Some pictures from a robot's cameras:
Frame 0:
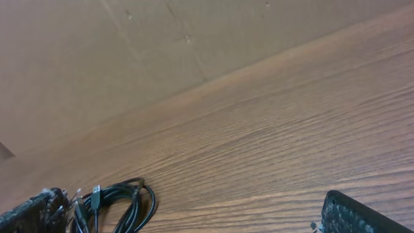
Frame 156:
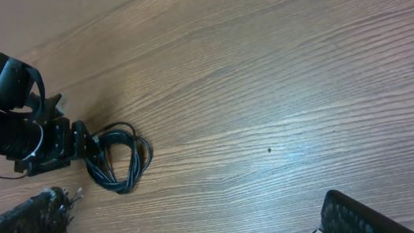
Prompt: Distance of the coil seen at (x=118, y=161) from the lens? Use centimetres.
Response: 50.8

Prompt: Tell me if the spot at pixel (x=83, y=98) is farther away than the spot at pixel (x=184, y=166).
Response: Yes

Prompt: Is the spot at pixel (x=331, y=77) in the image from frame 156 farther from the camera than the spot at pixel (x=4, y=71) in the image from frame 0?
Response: No

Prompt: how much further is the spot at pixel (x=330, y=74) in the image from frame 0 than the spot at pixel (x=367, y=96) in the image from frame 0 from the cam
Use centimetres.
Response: 8.1

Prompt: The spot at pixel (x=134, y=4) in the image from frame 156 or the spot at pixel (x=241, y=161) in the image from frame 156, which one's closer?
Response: spot at pixel (x=241, y=161) in the image from frame 156

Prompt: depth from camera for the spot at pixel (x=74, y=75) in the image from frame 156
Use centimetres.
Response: 61.5

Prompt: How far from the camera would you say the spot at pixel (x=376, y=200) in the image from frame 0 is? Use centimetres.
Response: 24.2

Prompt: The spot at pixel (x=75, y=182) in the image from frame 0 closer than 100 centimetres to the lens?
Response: Yes

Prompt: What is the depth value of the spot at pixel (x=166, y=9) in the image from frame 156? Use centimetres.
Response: 56.2

